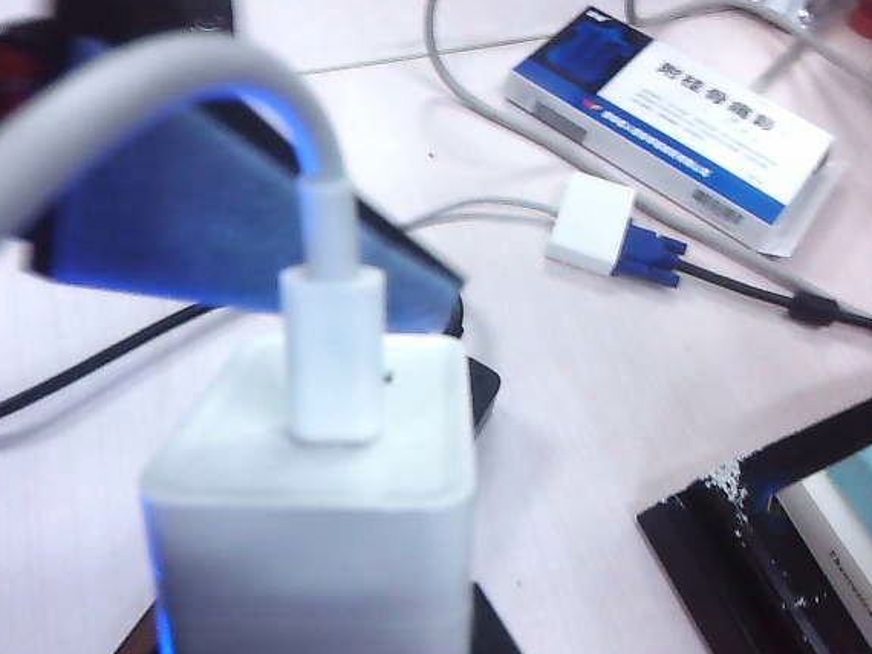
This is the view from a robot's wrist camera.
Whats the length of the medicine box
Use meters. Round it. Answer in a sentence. I'd say 0.20 meters.
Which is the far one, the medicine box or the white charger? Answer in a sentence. The farther one is the medicine box.
